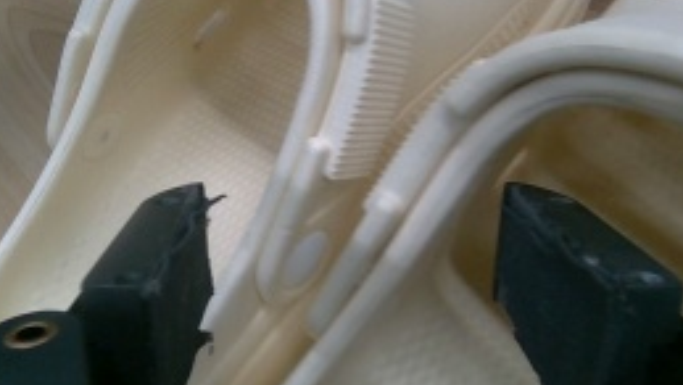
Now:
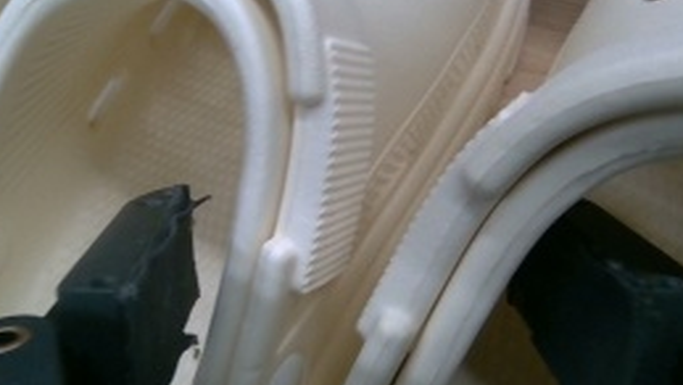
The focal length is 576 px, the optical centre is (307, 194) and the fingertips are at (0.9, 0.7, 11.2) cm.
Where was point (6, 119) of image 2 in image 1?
[136, 30]
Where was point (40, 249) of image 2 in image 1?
[144, 137]
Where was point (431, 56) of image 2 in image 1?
[471, 22]
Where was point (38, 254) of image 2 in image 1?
[141, 141]
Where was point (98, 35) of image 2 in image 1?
out of view
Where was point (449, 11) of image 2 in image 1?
out of view
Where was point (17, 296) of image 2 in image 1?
[122, 171]
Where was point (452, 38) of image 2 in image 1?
[494, 10]
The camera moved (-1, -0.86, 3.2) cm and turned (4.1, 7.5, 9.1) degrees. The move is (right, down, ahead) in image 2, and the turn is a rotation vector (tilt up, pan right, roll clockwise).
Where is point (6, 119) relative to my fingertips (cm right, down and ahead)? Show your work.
Same point in image 1: (136, 30)
Lens distortion: small
With the camera's turn undone = (136, 30) rotated by (-4.1, -7.5, -9.1) degrees = (32, 102)
Parallax in x = 32 - 6 = 26 px
Pixels from centre = 32 - 307 = -275 px
Depth = (focal length × move right - pixels from centre × move ahead) / parallax = (576 × (-1) - (-275) × 3.2) / 26 = (-576 - (-880)) / 26 = 304 / 26 = 11.7 cm
Right of the camera = (x - centre x) × depth / focal length = (6 - 307) × 11.7 / 576 = -6.1 cm
Down from the camera = (y - centre y) × depth / focal length = (119 - 194) × 11.7 / 576 = -1.5 cm
Offset = (right, down, depth) - fingertips = (-6.1, -1.5, 11.7) - (0.9, 0.7, 11.2) = (-7.0, -2.2, 0.5) cm
Would closing now pinch that exact spot? no
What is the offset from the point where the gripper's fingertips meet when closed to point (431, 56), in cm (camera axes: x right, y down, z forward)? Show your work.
Same point in image 1: (471, 22)
Lens distortion: small
With the camera's turn undone = (471, 22) rotated by (-4.1, -7.5, -9.1) degrees = (365, 53)
Parallax in x = 365 - 431 = -66 px
Pixels from centre = 365 - 307 = 58 px
Depth = (focal length × move right - pixels from centre × move ahead) / parallax = (576 × (-1) - 58 × 3.2) / (-66) = (-576 - 185.6) / (-66) = -761.6 / (-66) = 11.5 cm
Right of the camera = (x - centre x) × depth / focal length = (431 - 307) × 11.5 / 576 = 2.5 cm
Down from the camera = (y - centre y) × depth / focal length = (56 - 194) × 11.5 / 576 = -2.8 cm
Offset = (right, down, depth) - fingertips = (2.5, -2.8, 11.5) - (0.9, 0.7, 11.2) = (1.6, -3.5, 0.3) cm
Would closing now pinch that exact spot? no
